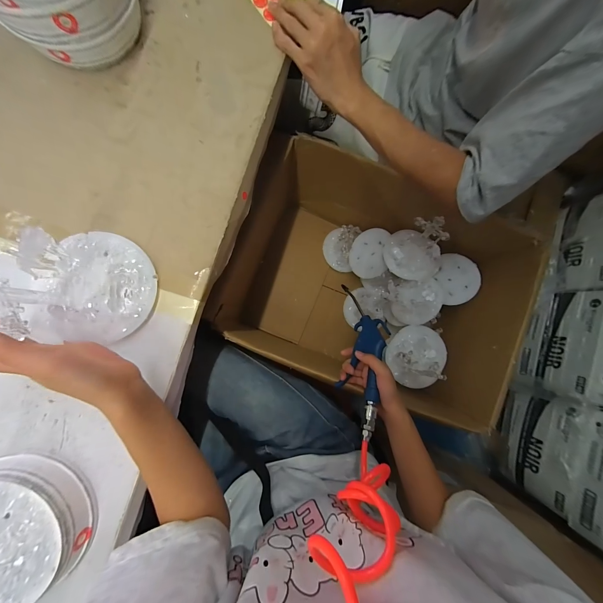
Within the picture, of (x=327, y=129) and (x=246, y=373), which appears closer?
(x=246, y=373)

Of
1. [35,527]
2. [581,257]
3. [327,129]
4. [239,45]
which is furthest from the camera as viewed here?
[581,257]

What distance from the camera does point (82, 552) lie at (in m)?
0.289

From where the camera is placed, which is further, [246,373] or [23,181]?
[246,373]

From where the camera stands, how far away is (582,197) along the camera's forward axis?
1084 mm

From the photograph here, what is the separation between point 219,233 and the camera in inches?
12.87

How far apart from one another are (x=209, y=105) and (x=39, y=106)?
198mm

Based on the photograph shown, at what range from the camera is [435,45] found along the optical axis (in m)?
0.507

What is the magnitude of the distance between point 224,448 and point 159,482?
207mm

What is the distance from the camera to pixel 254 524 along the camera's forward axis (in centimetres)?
40.1

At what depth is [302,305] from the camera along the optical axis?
750 mm

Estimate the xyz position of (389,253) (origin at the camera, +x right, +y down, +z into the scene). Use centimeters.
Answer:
(22.2, -12.1, 64.6)

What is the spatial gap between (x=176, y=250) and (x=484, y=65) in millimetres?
493

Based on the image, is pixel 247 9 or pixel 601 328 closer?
pixel 247 9

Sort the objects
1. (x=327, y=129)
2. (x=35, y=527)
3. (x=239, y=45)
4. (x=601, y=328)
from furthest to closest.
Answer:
1. (x=601, y=328)
2. (x=327, y=129)
3. (x=239, y=45)
4. (x=35, y=527)

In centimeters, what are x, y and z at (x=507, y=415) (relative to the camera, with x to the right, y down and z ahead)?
(82.8, 45.7, 103.4)

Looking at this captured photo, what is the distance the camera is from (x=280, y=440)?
0.448 m

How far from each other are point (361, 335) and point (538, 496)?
101.7 centimetres

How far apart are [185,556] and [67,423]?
199 mm

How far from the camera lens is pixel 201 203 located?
1.076 ft

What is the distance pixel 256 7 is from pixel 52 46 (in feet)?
0.821

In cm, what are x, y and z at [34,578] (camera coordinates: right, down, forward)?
(-26.7, 27.6, 25.7)

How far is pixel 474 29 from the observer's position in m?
0.418
